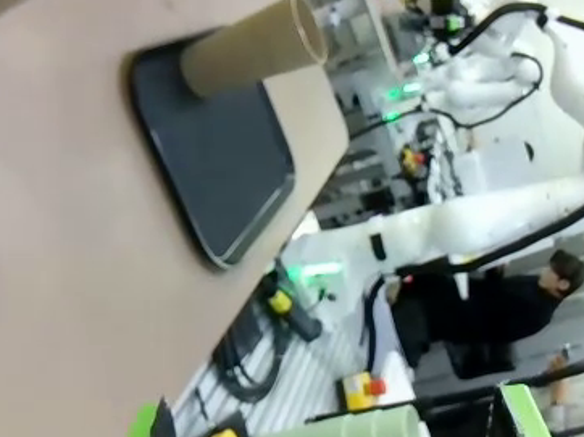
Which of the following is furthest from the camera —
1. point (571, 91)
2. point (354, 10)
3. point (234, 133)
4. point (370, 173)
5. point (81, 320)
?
point (370, 173)

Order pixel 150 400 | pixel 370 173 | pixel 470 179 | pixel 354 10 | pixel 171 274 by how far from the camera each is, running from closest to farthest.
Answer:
pixel 150 400
pixel 171 274
pixel 354 10
pixel 470 179
pixel 370 173

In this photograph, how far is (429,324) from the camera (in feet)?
10.404

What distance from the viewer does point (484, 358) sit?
3.283 metres

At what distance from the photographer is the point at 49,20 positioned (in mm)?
477

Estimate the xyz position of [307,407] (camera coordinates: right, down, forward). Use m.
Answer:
(0.029, 0.364, 1.095)

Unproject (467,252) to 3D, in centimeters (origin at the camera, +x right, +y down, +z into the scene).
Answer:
(32.6, 6.4, 106.4)

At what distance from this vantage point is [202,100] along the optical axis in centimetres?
70.7

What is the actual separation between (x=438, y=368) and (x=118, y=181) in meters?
3.417

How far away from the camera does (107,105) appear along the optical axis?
1.750 ft

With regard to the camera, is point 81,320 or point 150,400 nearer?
point 81,320

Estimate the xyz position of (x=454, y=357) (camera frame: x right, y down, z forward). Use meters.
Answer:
(0.965, 0.832, 3.361)

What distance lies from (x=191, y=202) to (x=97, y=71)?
0.572ft

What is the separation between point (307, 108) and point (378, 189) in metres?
1.953

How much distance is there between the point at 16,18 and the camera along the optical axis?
440mm

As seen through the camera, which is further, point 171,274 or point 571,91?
point 571,91

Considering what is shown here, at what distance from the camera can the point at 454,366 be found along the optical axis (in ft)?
11.052

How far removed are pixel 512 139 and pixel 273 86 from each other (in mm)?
1938

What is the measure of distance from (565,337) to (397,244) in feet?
11.590

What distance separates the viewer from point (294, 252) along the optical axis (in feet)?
3.952

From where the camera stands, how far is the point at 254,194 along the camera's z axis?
773mm

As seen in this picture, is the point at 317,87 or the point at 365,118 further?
the point at 365,118

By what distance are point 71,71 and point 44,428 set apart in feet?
1.007
